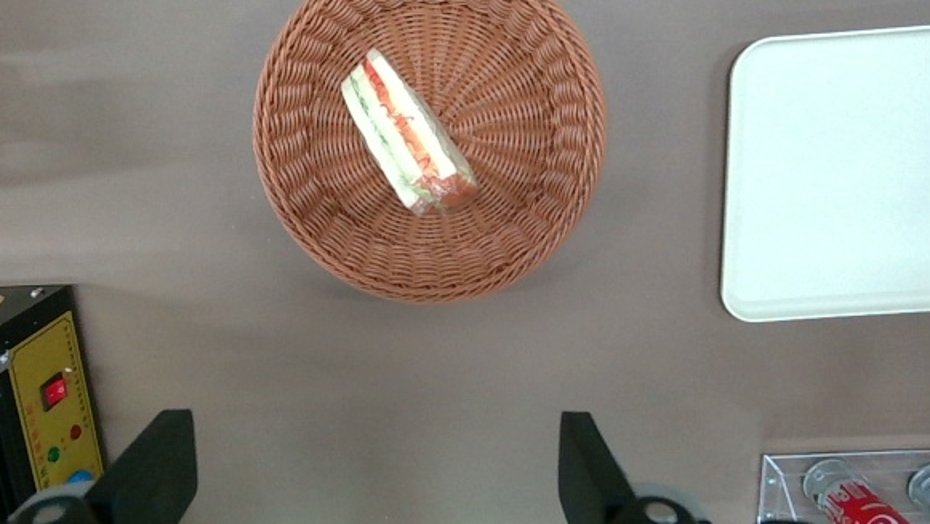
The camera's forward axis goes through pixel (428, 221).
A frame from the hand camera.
Question: If the gripper had to move its fingertip point to the sandwich, what x, y, z displacement in millimetres along the camera axes (x forward, y left, z up) would that be?
Answer: (309, 5, 118)

